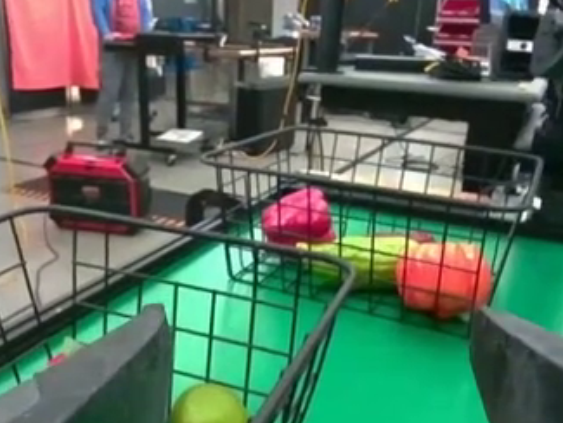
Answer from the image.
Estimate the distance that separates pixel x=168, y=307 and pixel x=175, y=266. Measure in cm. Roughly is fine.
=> 9 cm.
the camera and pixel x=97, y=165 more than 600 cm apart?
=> No.
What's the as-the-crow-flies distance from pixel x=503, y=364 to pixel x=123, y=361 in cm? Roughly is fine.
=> 6 cm.
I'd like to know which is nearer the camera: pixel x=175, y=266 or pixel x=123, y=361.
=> Pixel x=123, y=361.
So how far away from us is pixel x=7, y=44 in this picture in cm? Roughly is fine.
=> 534 cm.
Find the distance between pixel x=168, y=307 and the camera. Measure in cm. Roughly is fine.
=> 48 cm.
